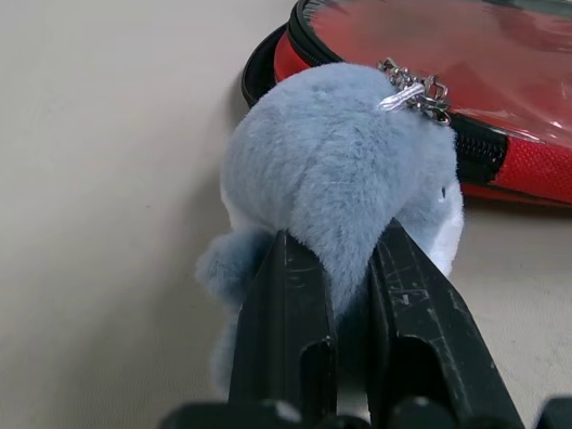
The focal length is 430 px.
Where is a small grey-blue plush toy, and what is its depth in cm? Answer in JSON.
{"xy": [323, 165], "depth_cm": 7.7}
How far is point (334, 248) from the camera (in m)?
0.071
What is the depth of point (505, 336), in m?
0.131
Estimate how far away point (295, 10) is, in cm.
18.6
